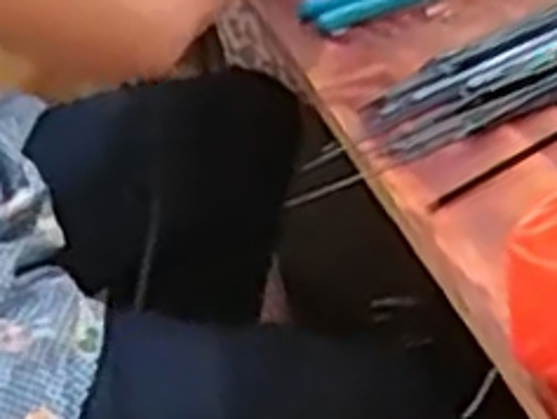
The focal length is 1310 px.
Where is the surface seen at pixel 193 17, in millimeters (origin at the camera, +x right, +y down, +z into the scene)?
(-44, -100, 690)

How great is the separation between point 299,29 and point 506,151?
212 mm

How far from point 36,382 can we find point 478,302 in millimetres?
373

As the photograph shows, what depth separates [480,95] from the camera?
2.263 feet

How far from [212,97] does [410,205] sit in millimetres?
538

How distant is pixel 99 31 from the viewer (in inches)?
27.08

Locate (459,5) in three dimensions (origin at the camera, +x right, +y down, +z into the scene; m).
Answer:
(0.112, -0.126, 0.807)

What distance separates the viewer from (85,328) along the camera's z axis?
0.87 meters

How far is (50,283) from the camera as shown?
92.1cm

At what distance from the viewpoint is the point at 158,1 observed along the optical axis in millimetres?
677

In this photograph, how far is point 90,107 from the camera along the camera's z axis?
1152 mm

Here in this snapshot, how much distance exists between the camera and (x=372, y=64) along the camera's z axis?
76.2 cm

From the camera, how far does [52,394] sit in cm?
83.6

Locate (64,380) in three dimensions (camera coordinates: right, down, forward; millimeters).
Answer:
(-132, 106, 838)

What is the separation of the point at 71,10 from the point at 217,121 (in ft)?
1.50

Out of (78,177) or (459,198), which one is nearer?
(459,198)

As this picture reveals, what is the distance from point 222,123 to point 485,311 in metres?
0.61

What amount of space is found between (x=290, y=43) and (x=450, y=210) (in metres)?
0.21

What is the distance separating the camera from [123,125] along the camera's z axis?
3.738 feet
